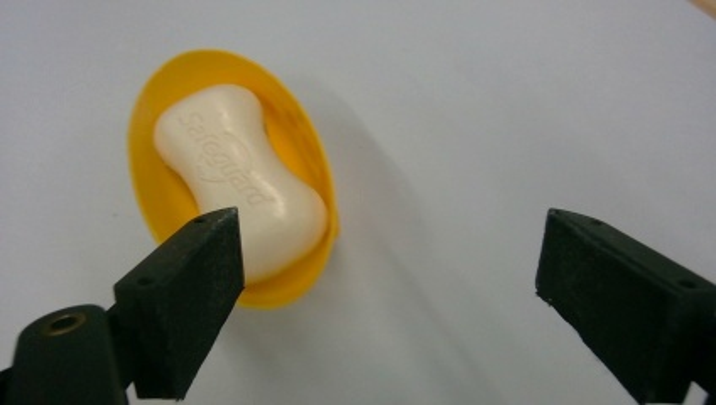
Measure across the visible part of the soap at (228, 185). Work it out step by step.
Actual span: about 3.8 cm
Opposite edges: (198, 205), (276, 155)
Apparent span = sqrt((276 - 198)^2 + (205 - 155)^2) = 93 px
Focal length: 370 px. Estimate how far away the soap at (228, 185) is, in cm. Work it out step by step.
Depth = focal length * actual span / apparent span = 370 * 3.8 / 93 = 15.1 cm
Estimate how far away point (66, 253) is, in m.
0.188
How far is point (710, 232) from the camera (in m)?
0.194
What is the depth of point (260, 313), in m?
0.178
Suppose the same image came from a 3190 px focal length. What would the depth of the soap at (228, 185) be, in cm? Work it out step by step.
Depth = focal length * actual span / apparent span = 3190 * 3.8 / 93 = 130.3 cm
